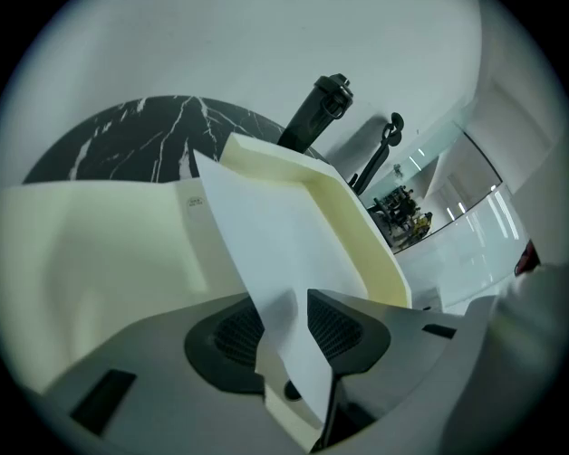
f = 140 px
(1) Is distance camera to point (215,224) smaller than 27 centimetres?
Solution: yes
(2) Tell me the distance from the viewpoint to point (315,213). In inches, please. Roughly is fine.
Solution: 10 inches
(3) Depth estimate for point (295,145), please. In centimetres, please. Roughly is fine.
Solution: 30 centimetres
